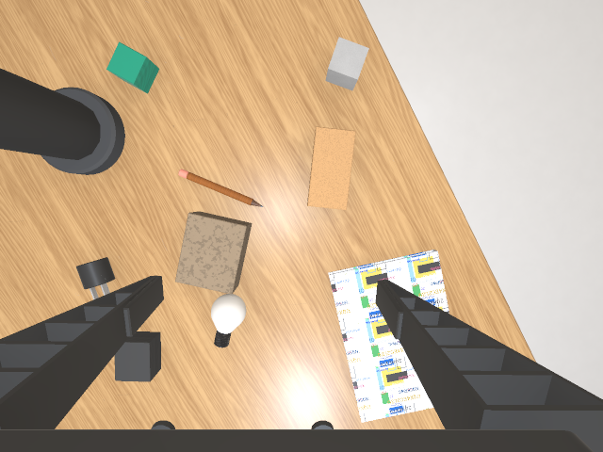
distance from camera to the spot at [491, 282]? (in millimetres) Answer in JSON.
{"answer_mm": 352}
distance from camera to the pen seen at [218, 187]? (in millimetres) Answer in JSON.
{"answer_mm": 335}
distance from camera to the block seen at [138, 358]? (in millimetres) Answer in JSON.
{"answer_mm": 333}
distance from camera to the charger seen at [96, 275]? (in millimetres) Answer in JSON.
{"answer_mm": 325}
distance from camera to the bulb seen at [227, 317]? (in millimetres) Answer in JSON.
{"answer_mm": 318}
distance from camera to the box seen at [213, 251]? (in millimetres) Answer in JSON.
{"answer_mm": 313}
